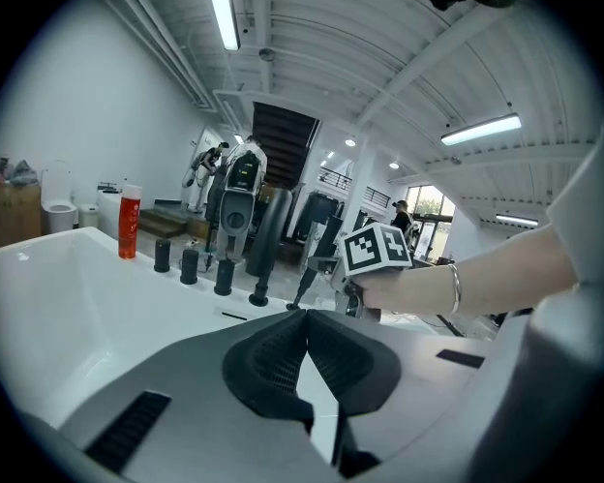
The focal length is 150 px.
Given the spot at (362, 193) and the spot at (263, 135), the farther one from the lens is the spot at (263, 135).
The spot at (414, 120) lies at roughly 1.76 m from the camera.
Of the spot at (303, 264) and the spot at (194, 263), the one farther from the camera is the spot at (303, 264).
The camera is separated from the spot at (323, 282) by 2.42 m.
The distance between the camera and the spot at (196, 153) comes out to 3.23 m.
